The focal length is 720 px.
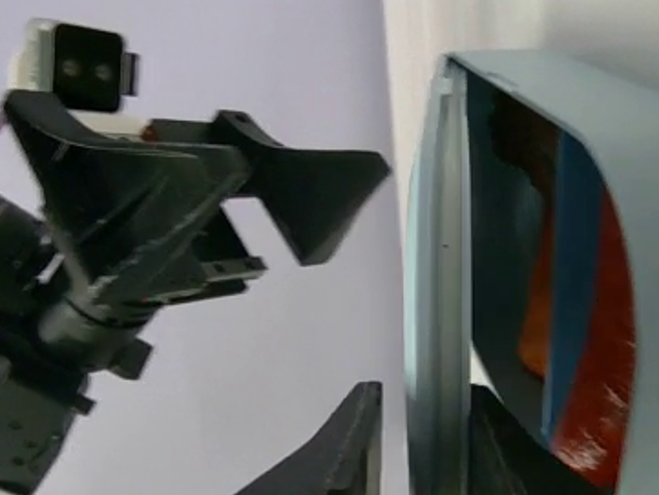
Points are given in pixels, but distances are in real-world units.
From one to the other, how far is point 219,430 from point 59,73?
0.527 m

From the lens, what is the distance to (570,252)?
0.169m

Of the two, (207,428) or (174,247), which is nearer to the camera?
(174,247)

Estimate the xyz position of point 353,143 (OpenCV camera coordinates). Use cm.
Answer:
(2.7, -10.9, 77.1)

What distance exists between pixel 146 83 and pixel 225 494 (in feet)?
1.492

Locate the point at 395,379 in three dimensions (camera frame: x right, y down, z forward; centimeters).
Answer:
(7.6, 15.1, 81.4)

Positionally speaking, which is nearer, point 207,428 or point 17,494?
point 17,494

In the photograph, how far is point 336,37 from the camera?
2.478 ft

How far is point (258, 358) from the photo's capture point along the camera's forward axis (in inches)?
31.72

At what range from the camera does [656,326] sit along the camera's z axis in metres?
0.112

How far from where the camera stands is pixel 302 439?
0.822 metres

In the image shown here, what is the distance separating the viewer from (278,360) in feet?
2.647

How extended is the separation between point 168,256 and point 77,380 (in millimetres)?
158

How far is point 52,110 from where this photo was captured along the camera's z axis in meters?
0.325

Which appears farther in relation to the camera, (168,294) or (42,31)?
(42,31)

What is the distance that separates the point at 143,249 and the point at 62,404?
0.155m

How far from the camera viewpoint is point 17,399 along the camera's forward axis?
0.396m

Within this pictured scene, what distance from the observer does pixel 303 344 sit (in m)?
0.805

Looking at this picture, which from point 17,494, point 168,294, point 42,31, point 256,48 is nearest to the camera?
point 168,294

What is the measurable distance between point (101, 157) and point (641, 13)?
214mm

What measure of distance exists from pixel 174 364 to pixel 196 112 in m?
0.269

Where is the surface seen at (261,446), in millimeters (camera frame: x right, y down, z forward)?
(-76, 228, 821)

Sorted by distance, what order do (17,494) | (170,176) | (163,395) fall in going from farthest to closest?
(163,395) → (17,494) → (170,176)
